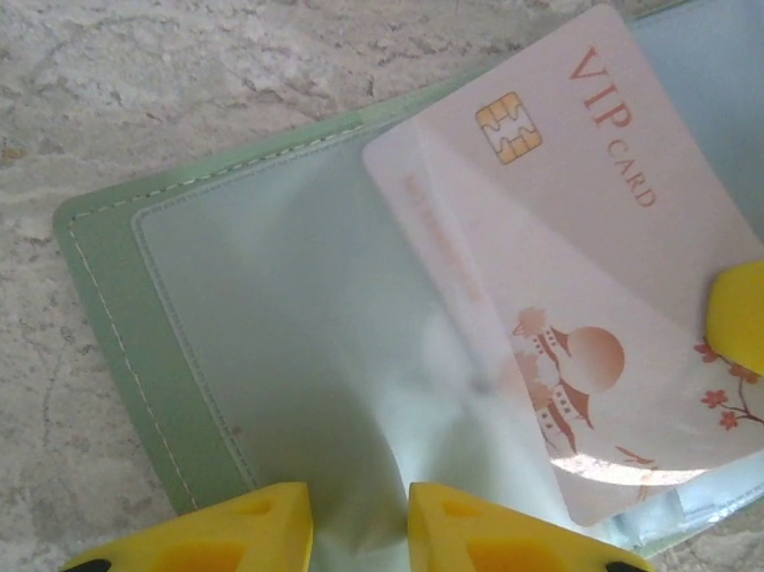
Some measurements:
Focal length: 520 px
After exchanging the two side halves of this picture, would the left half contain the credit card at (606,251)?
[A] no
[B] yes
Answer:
[B] yes
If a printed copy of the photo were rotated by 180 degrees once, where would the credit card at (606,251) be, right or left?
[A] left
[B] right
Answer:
[A] left
